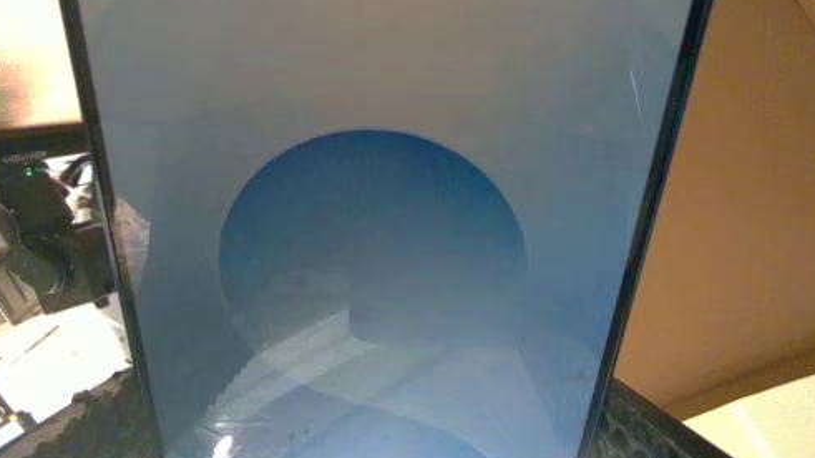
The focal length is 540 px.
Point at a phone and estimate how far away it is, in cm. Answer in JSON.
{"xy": [385, 85], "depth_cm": 7.0}
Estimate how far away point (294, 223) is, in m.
0.077
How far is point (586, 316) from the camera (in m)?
0.081
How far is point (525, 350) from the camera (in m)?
0.083
